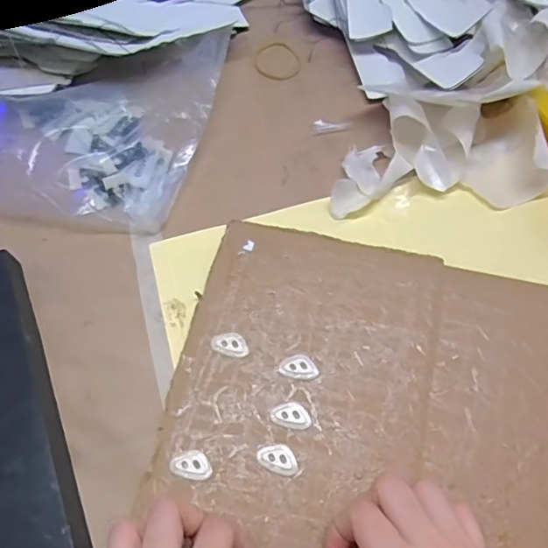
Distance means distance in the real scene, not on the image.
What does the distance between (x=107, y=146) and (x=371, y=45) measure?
24.4 centimetres

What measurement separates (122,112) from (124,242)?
124 millimetres

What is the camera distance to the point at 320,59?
47.1 cm

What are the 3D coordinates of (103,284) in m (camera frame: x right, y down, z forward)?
(-0.125, 0.008, 0.383)

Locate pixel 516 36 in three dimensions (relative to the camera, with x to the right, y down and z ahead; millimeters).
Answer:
(182, -178, 393)

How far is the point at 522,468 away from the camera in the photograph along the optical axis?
31.5 cm

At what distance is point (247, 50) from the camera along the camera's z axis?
0.48m

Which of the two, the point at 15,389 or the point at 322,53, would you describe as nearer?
the point at 15,389

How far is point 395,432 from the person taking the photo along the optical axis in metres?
0.33

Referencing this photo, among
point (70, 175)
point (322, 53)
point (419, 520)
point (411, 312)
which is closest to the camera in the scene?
point (419, 520)

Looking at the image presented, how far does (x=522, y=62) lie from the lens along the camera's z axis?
0.39m

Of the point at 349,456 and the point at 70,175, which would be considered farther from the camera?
the point at 70,175

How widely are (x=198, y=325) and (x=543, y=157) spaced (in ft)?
0.92

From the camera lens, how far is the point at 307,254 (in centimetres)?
38.5

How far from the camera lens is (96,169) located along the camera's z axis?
420 mm

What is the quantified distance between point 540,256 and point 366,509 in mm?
227

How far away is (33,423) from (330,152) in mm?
290

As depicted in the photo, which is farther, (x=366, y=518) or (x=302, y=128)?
(x=302, y=128)

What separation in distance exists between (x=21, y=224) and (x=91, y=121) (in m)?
0.11

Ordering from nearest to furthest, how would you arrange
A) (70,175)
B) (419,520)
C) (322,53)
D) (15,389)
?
(419,520)
(15,389)
(70,175)
(322,53)

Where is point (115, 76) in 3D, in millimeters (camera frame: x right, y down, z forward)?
(-138, -171, 454)

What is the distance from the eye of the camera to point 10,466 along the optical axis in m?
0.30

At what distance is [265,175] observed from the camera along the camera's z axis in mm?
421
